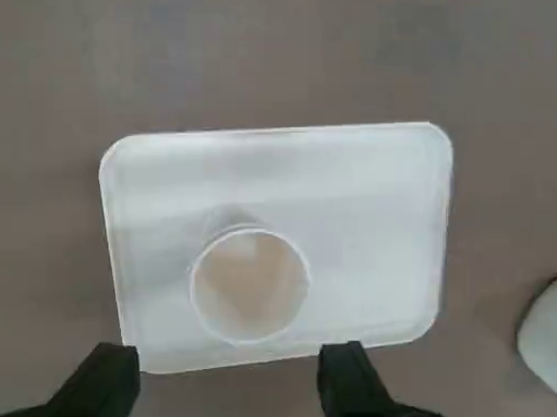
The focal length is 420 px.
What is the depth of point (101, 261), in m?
0.363
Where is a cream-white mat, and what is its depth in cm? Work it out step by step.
Location: (364, 203)
Opposite edges: (110, 256), (445, 238)
Apparent span = √((445 − 110)² + (256 − 238)²) = 335 px
Real span ≈ 31.1 cm
Distance = focal length × real span / apparent span = 420 × 31.1 / 335 = 39.0 cm
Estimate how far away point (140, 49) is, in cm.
32.4
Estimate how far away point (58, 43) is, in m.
0.314
